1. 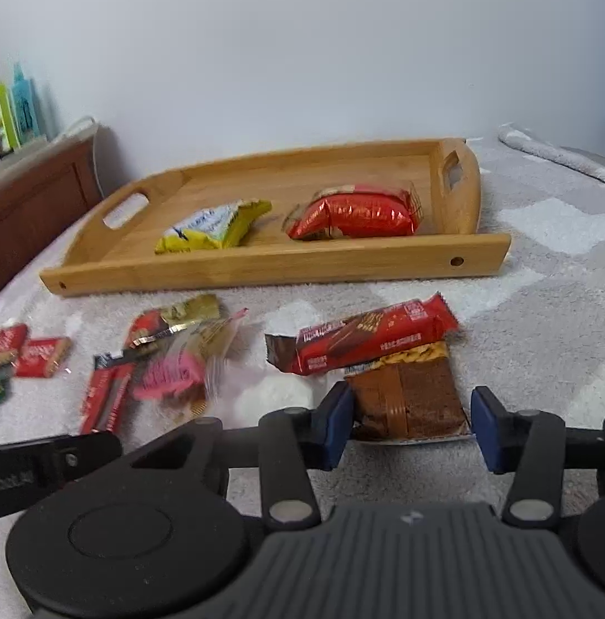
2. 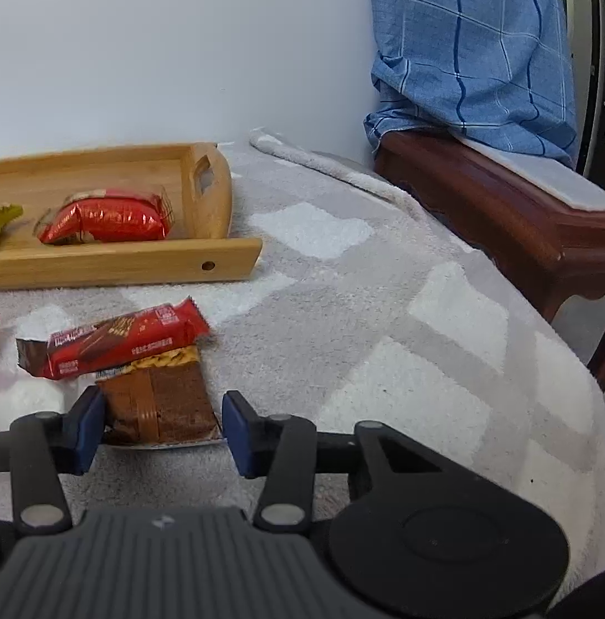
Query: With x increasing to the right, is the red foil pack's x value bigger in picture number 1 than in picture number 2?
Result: Yes.
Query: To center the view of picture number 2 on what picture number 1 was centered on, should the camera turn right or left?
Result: Left.
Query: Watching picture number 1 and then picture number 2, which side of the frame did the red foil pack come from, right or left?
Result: Right.
